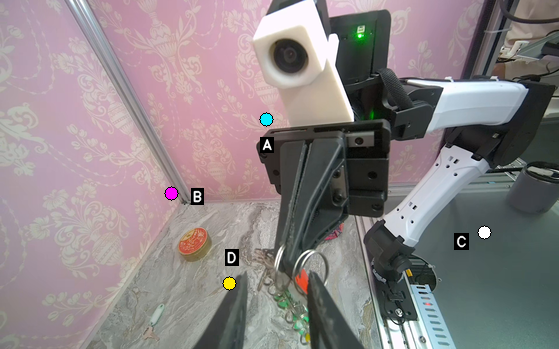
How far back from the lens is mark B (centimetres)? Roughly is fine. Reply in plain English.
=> Depth: 85 centimetres.
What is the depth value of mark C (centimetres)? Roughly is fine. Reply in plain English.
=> 52 centimetres.
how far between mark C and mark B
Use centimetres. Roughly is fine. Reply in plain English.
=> approx 107 centimetres
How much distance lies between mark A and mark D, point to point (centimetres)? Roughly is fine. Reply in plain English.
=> Best guess: 48 centimetres.
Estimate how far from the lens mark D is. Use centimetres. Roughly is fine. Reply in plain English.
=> Close to 55 centimetres.
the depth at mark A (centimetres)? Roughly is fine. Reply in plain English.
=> Around 66 centimetres.
